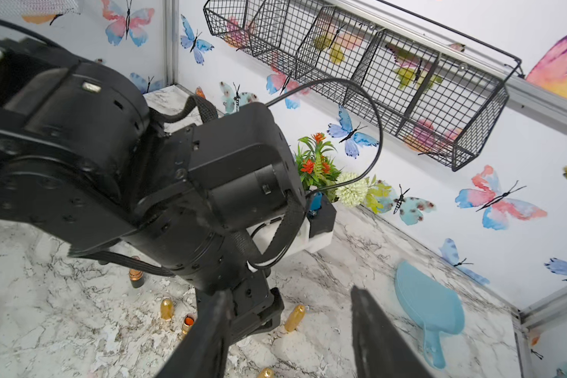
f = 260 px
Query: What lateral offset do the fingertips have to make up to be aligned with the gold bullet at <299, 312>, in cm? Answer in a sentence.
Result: In the left-right direction, the gold bullet at <299, 312> is displaced from the claw by 2.1 cm right.
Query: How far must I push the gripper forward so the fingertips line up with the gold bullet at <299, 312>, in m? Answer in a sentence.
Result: Depth-wise, along the approach, the gold bullet at <299, 312> lies in front of the fingers by 0.197 m.
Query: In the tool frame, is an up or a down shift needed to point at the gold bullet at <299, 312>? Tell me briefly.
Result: It's down in the gripper's frame.
